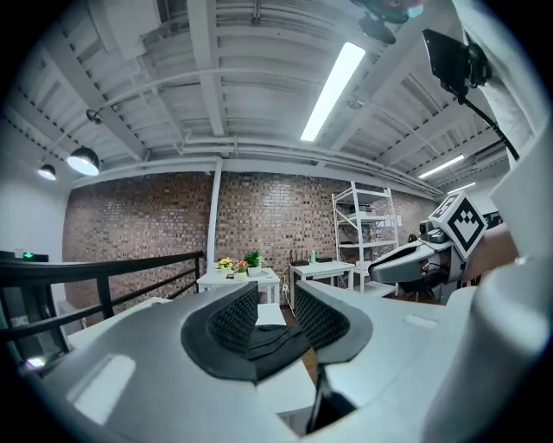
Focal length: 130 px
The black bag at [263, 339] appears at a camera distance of 0.32 m.
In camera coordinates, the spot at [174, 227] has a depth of 1.81 m.
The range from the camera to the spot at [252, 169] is 2.23 m.
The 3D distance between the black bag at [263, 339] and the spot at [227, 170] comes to 2.36 m.
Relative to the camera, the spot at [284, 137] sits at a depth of 2.14 m.
